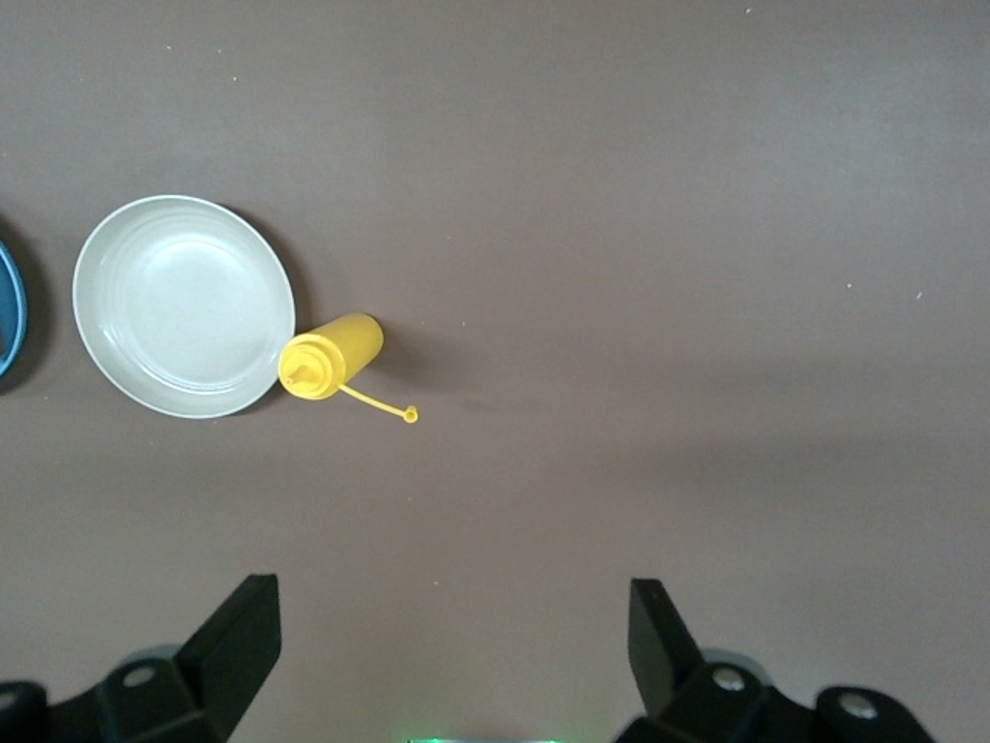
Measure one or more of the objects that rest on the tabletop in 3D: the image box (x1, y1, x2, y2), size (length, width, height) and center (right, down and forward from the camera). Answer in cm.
yellow squeeze bottle: [278, 313, 418, 424], [9.6, 4.4, 16.0], [-9.5, -1.0, 47.7] cm

